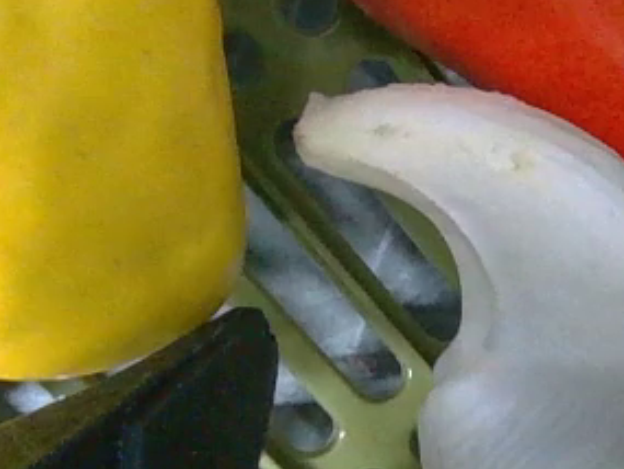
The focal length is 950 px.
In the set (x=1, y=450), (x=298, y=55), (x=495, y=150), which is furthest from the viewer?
(x=298, y=55)

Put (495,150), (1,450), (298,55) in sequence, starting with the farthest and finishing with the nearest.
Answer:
(298,55)
(495,150)
(1,450)

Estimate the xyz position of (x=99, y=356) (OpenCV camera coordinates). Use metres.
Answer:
(-0.025, 0.015, 0.128)

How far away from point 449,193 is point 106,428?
0.05 m

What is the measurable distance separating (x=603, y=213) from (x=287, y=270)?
0.219 ft

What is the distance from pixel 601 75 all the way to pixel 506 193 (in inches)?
0.97

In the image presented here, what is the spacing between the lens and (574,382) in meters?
0.13

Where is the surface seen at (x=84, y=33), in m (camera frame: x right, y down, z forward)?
(-0.023, -0.021, 0.106)

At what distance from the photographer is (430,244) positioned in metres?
0.17

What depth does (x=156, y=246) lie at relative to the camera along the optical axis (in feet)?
0.40

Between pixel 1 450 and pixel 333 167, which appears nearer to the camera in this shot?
pixel 1 450

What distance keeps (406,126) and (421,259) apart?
0.05 meters

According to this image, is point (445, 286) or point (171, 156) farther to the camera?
point (445, 286)

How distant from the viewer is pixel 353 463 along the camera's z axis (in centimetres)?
18.0

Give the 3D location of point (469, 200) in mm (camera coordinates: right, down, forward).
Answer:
(21, -5, 124)

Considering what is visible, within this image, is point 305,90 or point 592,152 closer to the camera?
point 592,152

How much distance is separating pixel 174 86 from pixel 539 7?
0.162ft

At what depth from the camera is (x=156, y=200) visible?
0.12 meters

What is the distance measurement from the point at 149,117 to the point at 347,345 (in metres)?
0.07

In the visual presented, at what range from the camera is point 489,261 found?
0.12m

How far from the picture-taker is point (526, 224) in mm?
123

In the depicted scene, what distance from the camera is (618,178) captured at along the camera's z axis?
12.1 cm

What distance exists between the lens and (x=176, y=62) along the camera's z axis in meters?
0.11
